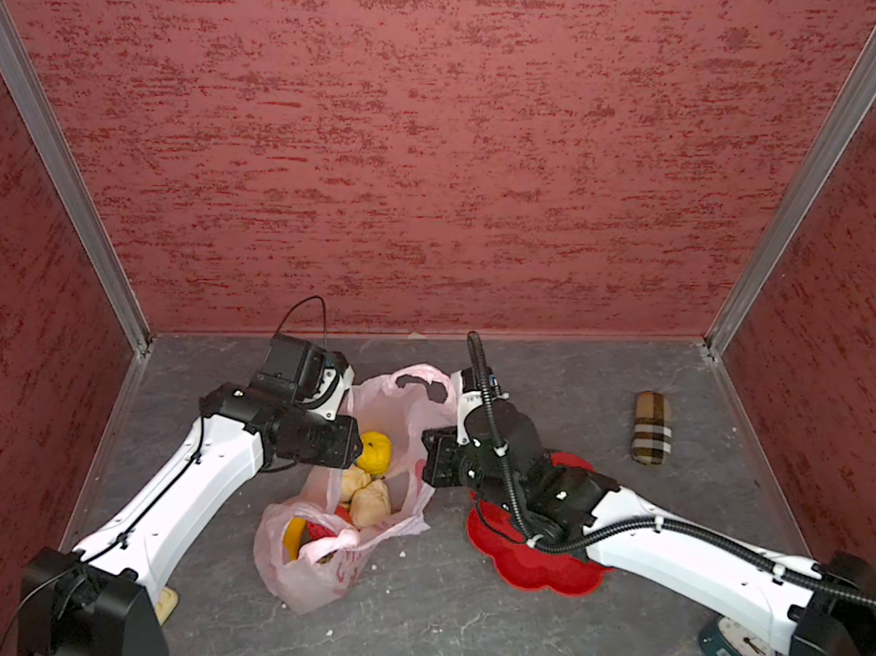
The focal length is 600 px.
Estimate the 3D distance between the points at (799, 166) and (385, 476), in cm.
84.4
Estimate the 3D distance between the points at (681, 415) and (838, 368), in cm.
25.5
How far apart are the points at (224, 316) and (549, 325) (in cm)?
67.0
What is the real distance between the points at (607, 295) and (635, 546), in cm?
75.8
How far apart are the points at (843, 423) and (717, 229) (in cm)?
39.0
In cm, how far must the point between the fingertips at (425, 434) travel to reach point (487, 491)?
17.5
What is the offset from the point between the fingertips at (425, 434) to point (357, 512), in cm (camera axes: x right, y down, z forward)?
-10.0, 12.8, 12.3
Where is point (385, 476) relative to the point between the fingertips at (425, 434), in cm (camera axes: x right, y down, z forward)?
-6.0, 8.2, 19.4
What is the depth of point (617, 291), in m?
1.176
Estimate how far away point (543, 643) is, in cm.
85.9
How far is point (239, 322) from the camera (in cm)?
125.4
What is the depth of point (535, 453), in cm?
61.2
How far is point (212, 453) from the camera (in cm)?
54.4
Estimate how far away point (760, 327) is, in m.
1.157
